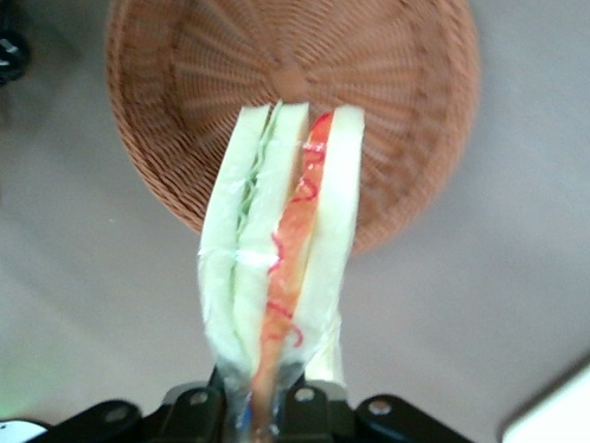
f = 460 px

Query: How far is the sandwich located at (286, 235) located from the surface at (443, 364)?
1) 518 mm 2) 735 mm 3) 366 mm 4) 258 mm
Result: 3
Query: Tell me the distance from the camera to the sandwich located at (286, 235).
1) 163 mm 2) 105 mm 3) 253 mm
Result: 1
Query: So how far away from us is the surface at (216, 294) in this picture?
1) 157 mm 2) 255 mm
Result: 1
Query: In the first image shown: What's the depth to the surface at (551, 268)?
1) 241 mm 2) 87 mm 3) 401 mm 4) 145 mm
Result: 3
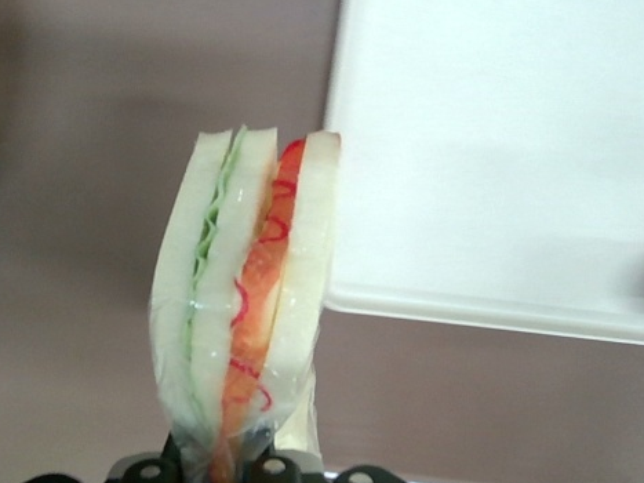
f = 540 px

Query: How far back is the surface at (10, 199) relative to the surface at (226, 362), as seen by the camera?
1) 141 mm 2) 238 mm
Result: 2
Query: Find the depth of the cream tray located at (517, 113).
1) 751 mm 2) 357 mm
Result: 2
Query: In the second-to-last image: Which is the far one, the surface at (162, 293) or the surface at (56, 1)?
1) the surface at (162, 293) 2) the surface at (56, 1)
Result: 1
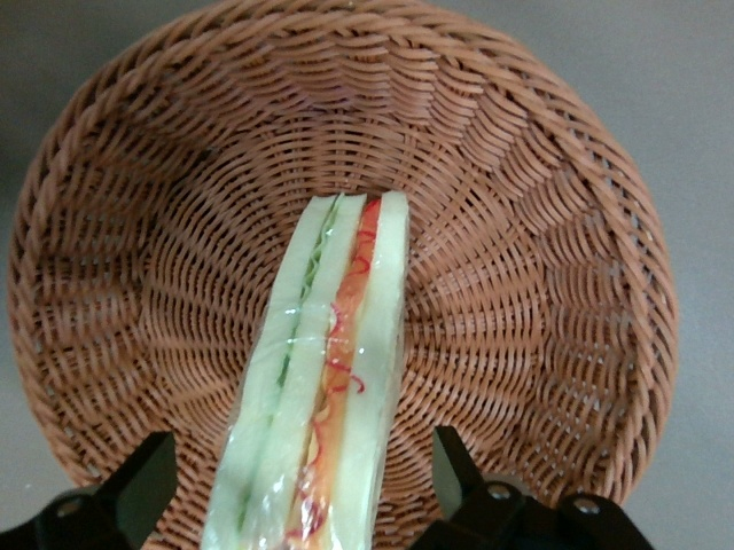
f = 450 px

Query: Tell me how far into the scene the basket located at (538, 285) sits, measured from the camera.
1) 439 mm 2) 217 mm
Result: 2
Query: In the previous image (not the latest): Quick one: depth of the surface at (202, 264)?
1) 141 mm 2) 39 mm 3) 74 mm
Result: 1
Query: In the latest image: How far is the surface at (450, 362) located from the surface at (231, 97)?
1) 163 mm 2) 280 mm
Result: 1
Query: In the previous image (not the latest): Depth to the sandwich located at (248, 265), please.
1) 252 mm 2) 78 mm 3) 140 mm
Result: 3
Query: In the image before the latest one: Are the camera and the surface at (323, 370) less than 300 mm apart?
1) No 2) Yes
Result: 1
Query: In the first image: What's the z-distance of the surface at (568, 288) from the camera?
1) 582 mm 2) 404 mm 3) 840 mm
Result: 2
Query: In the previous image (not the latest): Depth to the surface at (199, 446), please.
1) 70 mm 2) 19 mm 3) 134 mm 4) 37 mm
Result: 3
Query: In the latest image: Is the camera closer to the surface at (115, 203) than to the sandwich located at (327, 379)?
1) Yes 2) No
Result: 2
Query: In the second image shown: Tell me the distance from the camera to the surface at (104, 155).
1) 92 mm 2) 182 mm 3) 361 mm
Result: 3
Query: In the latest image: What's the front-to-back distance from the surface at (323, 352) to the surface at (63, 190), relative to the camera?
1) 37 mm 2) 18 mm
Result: 1
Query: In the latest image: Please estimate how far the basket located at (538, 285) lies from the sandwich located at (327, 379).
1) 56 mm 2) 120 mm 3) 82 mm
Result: 2
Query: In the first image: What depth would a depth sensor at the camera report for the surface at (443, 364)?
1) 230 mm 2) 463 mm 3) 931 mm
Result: 2
